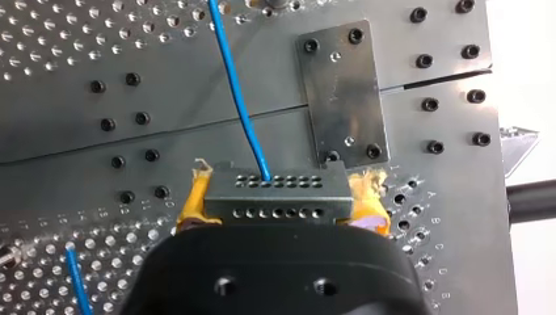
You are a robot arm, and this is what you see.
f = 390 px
**Question:** Estimate the distance between the camera and the surface at (x=119, y=154). Use centimetres. Number only.
**Answer:** 32.2

**Question:** Estimate the distance between the camera and the surface at (x=78, y=67). Use centimetres. Number only.
**Answer:** 31.3

**Question:** Estimate the distance between the camera and the surface at (x=510, y=41). Use centimetres. Number only.
**Answer:** 28.7

**Question:** Estimate the distance between the camera and the surface at (x=260, y=200). Use centimetres. Number only.
**Answer:** 11.2

**Question:** Estimate the distance between the camera and the surface at (x=519, y=281). Use centimetres. Number only.
**Answer:** 32.1

**Question:** Estimate the distance between the camera and the surface at (x=81, y=273). Use centimetres. Number only.
**Answer:** 34.8

